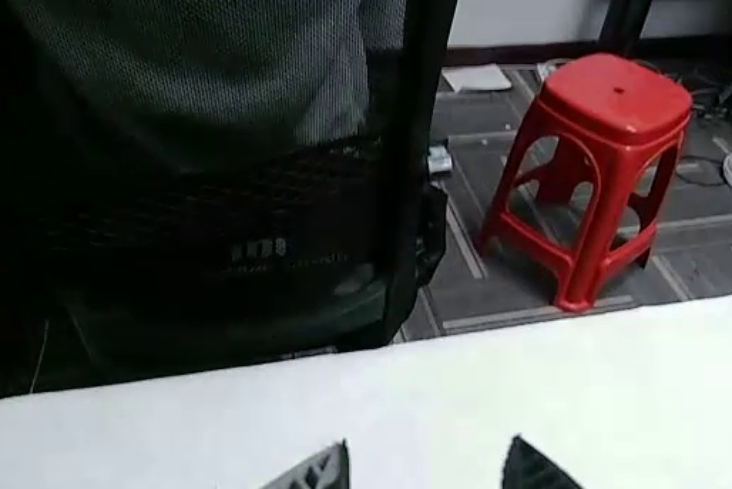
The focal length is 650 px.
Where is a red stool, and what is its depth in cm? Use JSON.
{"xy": [618, 116], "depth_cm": 123.9}
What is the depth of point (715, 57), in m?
2.343
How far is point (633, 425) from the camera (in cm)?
39.4
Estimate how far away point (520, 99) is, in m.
2.018
